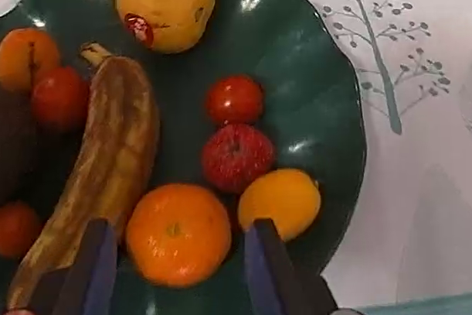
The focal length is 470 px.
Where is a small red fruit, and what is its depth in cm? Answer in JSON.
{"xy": [239, 154], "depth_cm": 21.2}
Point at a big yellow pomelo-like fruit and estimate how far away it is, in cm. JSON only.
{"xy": [162, 0], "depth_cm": 23.9}
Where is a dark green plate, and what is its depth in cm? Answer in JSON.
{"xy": [265, 32], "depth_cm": 25.6}
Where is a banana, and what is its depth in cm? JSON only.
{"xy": [106, 182], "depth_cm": 20.4}
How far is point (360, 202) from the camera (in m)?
0.22
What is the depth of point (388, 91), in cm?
24.5
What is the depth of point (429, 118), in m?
0.23
